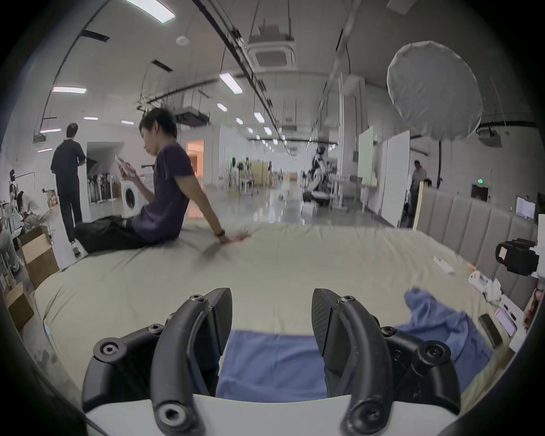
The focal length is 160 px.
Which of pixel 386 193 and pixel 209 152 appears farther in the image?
pixel 209 152

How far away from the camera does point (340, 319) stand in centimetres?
6.9

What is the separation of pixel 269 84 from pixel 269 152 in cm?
309.1

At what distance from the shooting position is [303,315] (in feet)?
1.14

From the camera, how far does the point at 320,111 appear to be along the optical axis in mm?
5978

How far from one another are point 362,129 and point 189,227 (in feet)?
21.64

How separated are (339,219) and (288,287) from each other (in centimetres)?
291.6

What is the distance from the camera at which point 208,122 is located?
241.20 inches

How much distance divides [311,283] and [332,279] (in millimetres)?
79

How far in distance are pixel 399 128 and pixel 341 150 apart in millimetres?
3134

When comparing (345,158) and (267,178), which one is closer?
(345,158)

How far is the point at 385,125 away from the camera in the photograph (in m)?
4.84

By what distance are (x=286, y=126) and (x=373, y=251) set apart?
7263 millimetres

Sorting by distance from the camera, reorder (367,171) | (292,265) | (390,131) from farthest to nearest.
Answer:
(390,131)
(367,171)
(292,265)

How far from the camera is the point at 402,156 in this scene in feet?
7.16

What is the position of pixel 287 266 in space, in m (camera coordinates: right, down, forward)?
(0.055, 0.175, 0.573)

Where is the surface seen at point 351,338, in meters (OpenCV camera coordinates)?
(0.035, 0.054, 0.054)

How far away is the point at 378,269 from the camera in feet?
1.72

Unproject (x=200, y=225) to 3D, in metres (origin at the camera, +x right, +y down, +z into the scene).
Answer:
(-0.446, 0.049, 0.947)

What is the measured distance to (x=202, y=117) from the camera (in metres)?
5.80

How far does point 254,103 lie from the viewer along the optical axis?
5.96m

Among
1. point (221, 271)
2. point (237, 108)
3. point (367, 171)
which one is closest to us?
point (221, 271)
